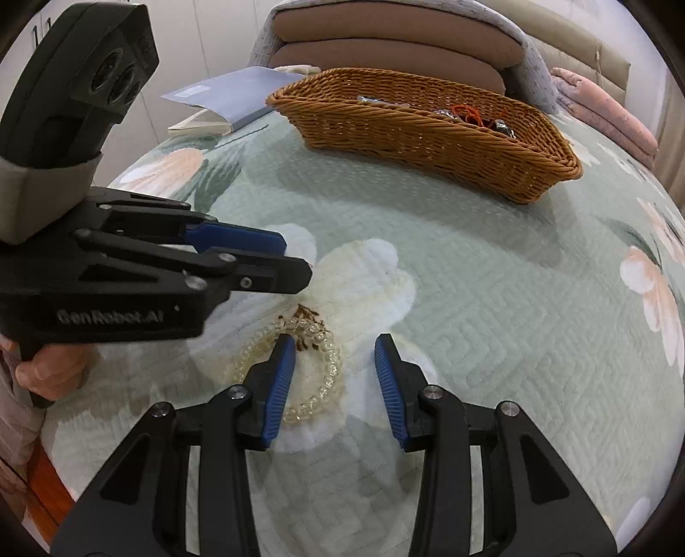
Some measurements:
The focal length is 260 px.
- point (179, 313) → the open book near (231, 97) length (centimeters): 41.0
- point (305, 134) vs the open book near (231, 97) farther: open book near (231, 97)
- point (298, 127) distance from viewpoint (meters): 0.229
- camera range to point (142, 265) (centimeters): 7.2
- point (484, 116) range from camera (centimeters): 25.2
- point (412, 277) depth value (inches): 5.9
